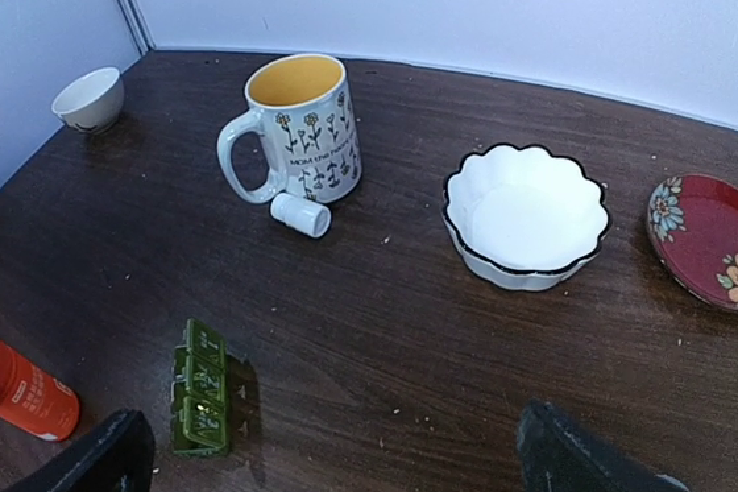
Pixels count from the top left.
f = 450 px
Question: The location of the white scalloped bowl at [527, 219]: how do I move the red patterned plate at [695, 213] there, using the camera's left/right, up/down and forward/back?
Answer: 0.179 m left, 0.005 m down and 0.033 m forward.

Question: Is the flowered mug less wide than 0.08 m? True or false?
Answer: False.

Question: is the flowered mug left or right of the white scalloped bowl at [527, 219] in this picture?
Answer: Left.

